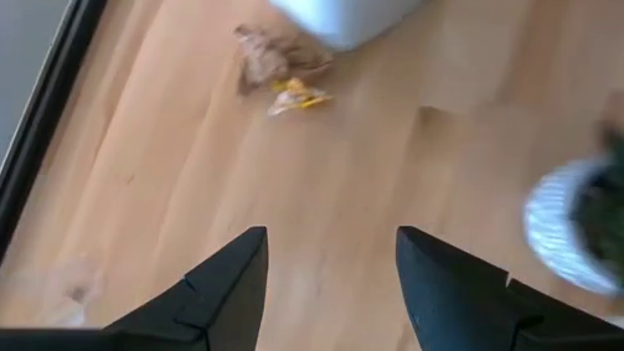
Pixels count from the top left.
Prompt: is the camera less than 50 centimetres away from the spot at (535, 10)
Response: yes

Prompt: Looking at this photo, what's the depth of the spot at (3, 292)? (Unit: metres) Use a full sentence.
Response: From the viewpoint of this photo, the spot at (3, 292) is 0.359 metres away.

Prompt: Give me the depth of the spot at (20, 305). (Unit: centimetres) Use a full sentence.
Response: Along the camera's viewing axis, the spot at (20, 305) is 35.5 centimetres out.

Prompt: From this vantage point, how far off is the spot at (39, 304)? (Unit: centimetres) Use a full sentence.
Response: Along the camera's viewing axis, the spot at (39, 304) is 35.3 centimetres out.

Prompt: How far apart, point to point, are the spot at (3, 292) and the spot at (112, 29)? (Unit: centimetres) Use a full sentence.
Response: The distance from the spot at (3, 292) to the spot at (112, 29) is 27.0 centimetres.

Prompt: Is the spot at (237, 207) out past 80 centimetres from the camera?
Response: no

